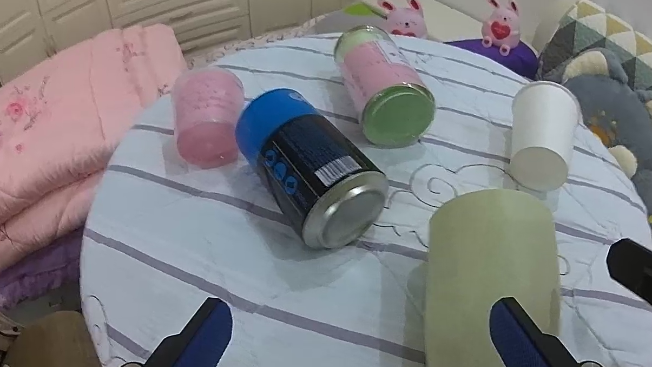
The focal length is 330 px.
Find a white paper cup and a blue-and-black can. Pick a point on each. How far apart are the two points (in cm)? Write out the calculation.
White paper cup: at (543, 136), depth ≈ 23.7 cm
Blue-and-black can: at (312, 171), depth ≈ 18.6 cm
Offset across the image ≈ 18.0 cm
Depth offset = 23.7 - 18.6 = 5.1 cm
Straight-line distance = √(offset across the image² + depth offset²) = √(18.0² + 5.1²) = 18.7 cm
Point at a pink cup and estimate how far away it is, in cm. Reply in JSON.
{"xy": [206, 119], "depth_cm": 22.6}
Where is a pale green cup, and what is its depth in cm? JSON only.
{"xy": [491, 284], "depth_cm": 14.1}
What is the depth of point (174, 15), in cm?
137.7
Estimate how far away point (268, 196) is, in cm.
24.2
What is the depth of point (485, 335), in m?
0.131
